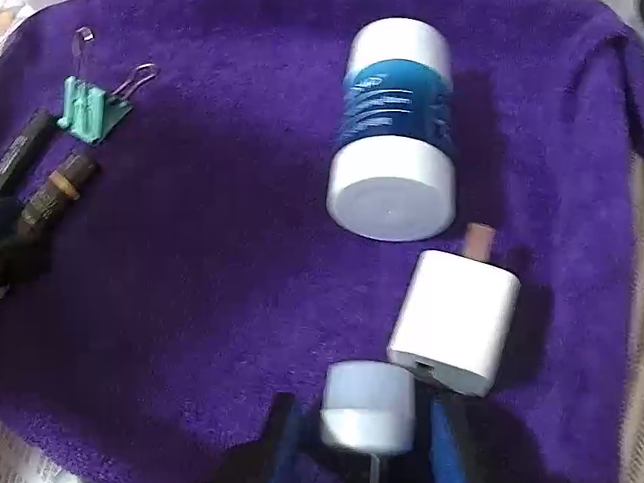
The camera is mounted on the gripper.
**Question:** Not the length, the width: how wide is the white charger at <459, 305>? Measure in centimetres. Tell me briefly.
**Answer:** 2.7 cm wide.

**Question:** Work out how far the purple towel at <201, 288> is from the white charger at <459, 305>. Measure in centimetres. Answer in a sentence.
**Answer:** I get 8.7 cm.

